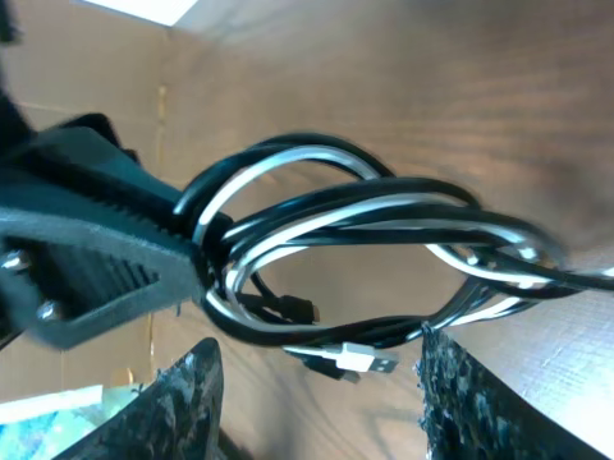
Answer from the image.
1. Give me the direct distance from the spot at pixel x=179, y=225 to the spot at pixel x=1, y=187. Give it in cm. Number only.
5.4
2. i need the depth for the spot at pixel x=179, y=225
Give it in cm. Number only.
11.7
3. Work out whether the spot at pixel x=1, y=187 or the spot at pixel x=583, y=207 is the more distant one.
spot at pixel x=583, y=207
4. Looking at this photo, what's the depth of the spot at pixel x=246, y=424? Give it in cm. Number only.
57.6
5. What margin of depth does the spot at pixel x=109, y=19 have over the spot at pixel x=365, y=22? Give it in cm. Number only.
46.5
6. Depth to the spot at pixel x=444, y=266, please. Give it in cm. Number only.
31.2
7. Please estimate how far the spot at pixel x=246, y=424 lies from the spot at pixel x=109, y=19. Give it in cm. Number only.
82.4
